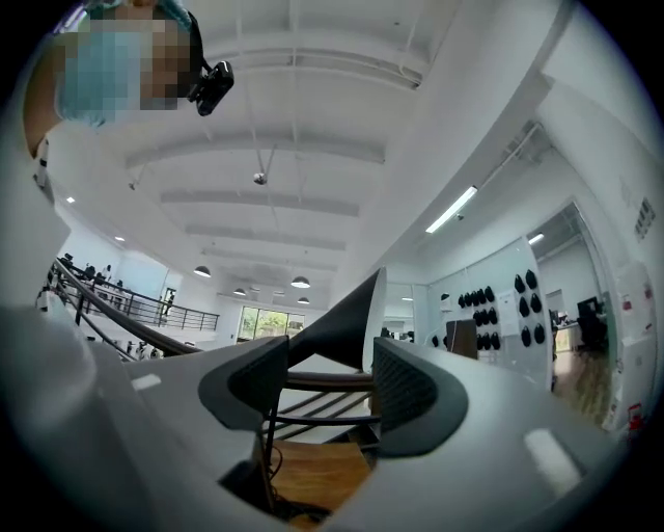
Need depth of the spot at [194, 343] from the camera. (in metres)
5.37 m
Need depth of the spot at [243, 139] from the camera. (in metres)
1.95 m
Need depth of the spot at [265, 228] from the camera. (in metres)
4.19 m
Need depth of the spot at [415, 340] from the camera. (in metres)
2.98 m
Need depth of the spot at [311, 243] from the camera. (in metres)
4.64 m
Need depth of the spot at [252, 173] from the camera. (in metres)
2.71 m
